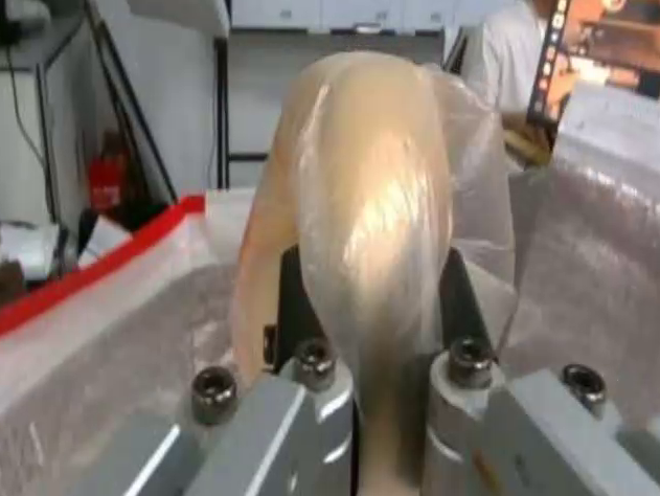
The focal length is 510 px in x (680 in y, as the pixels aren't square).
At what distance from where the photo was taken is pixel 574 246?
0.264 meters

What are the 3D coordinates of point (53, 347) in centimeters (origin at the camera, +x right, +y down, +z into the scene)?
(-10.9, 2.9, 19.8)

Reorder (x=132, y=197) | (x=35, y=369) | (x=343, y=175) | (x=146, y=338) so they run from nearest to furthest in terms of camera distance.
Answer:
(x=343, y=175) → (x=35, y=369) → (x=146, y=338) → (x=132, y=197)

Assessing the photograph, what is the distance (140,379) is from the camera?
0.237 m

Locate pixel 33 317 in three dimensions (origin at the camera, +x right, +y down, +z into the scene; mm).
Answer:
(-112, 20, 189)

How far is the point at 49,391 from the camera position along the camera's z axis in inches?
7.77

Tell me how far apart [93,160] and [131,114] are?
301 millimetres

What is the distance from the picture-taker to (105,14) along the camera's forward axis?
2552mm

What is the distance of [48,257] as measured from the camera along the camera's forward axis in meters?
1.152

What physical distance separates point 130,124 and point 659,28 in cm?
241.7

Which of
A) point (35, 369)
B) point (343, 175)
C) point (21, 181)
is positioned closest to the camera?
point (343, 175)

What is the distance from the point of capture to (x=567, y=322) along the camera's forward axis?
274mm

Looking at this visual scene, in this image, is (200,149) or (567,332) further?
(200,149)

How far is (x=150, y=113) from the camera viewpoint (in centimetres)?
277.6

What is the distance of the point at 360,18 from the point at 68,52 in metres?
1.461

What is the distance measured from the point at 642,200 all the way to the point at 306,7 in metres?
2.591

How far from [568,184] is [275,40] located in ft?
8.928

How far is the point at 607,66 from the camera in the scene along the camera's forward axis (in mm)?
1141

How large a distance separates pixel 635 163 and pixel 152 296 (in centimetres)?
23.2

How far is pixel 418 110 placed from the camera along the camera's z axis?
0.131 metres

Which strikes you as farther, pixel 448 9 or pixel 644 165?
pixel 448 9

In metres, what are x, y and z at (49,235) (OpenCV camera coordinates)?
(-0.683, -0.022, 1.222)

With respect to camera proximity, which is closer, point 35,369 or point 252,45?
point 35,369
